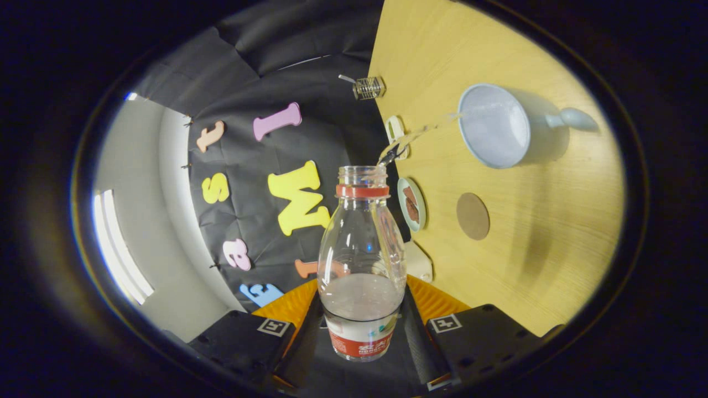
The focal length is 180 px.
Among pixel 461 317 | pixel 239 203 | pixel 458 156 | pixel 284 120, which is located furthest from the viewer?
pixel 239 203

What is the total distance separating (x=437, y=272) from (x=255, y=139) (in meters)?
1.094

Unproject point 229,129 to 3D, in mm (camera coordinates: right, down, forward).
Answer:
(-787, -537, 792)

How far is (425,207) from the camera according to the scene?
53.7 centimetres

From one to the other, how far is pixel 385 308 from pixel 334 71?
110.5 centimetres

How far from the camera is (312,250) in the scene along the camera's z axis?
869mm

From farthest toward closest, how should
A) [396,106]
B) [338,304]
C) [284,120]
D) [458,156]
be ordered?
[284,120], [396,106], [458,156], [338,304]

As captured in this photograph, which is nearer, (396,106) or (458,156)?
(458,156)

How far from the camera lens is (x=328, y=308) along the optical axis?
99mm

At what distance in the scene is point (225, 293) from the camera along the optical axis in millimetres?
1096

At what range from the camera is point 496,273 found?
0.233 meters

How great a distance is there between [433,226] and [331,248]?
47.7cm

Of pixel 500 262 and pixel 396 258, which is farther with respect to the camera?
pixel 500 262

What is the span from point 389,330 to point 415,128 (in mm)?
521

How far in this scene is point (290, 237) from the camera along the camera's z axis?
2.862ft

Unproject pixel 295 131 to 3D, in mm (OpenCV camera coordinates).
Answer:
(-308, -416, 780)

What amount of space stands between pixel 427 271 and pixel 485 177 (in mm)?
413

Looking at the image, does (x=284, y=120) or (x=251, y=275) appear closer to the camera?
(x=284, y=120)

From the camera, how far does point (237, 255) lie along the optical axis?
0.940 m

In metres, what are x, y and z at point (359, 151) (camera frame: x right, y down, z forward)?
(0.002, -0.280, 0.772)

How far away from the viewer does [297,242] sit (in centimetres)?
87.2

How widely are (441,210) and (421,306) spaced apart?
1.312ft

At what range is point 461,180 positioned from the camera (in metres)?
0.319
